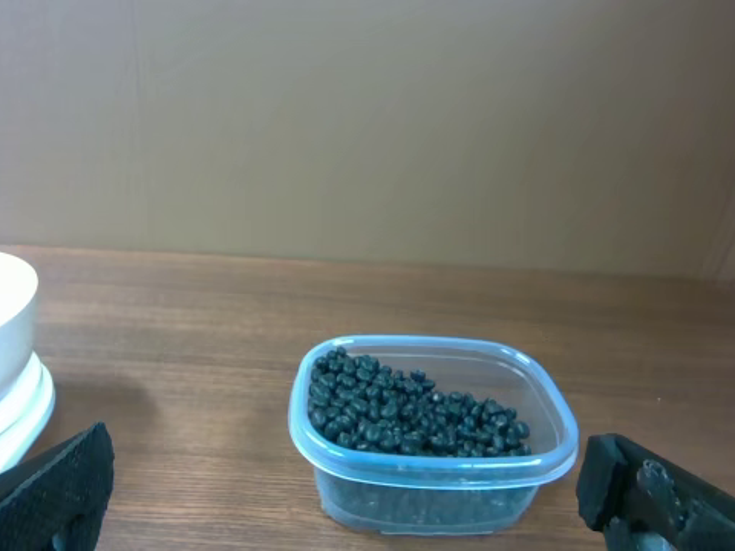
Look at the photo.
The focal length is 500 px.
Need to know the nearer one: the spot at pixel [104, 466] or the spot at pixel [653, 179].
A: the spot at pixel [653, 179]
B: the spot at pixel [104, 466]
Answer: B
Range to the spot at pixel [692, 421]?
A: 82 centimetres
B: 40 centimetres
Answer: B
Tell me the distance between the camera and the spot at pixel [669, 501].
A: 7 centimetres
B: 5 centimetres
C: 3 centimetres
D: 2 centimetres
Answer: A
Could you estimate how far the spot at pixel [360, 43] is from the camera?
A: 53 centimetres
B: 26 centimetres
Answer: A
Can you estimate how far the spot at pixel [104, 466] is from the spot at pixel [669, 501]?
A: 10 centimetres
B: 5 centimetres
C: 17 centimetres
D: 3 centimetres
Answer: A
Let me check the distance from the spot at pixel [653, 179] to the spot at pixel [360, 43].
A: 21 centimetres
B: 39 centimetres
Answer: B
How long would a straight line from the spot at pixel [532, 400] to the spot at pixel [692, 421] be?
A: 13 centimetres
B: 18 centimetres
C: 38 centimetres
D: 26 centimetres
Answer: B
